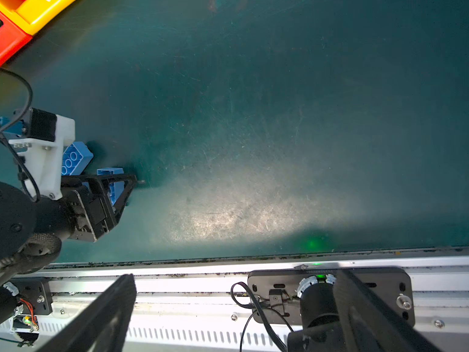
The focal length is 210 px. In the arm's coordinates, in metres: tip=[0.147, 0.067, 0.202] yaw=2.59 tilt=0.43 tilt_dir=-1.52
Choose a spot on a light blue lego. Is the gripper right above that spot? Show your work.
Light blue lego: at (77, 156)
Where the gripper would land: (260, 192)
Error right in the picture ≈ -0.284 m
Error up in the picture ≈ 0.045 m
Picture right, in the arm's axes = (cos(yaw), sin(yaw)) = (cos(2.59), sin(2.59)) = (-0.852, 0.524)
Picture up, in the arm's axes = (-sin(yaw), cos(yaw)) = (-0.524, -0.852)
Move = error right · picture right + error up · picture up = -0.284 · (-0.852, 0.524) + 0.045 · (-0.524, -0.852) = (0.218, -0.187) m
Goal = tip + move = (0.147, 0.067) + (0.218, -0.187) = (0.365, -0.120) m
Distance to move = √(0.218² + (-0.187)²) = 0.287 m
Lined up (within 0.02 m)? 0.287 ≥ 0.02, so no
